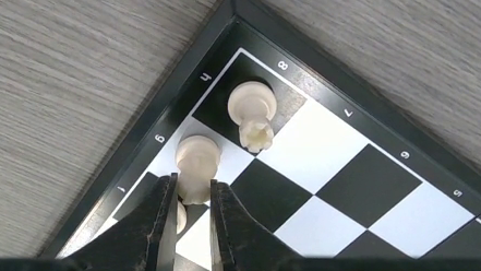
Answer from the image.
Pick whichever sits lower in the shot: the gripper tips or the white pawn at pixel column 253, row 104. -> In the shot, the gripper tips appear lower than the white pawn at pixel column 253, row 104.
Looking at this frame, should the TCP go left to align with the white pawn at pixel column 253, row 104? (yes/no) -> No.
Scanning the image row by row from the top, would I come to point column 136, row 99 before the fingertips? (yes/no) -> Yes.
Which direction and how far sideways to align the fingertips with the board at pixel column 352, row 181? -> Around 2.6 in to the right.
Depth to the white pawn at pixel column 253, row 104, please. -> Maybe 5.9 in.
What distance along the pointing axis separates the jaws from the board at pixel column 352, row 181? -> Roughly 0.7 in ahead of the tips.
